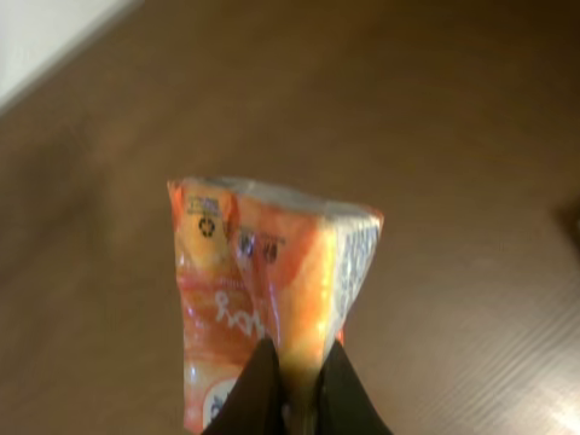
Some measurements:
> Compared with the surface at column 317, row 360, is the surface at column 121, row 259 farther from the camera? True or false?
True
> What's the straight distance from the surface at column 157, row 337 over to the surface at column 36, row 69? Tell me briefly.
It comes to 0.226 m.
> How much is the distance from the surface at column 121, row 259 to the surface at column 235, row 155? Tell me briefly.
0.111 m
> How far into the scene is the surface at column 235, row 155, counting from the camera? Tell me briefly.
It's roughly 0.292 m from the lens.
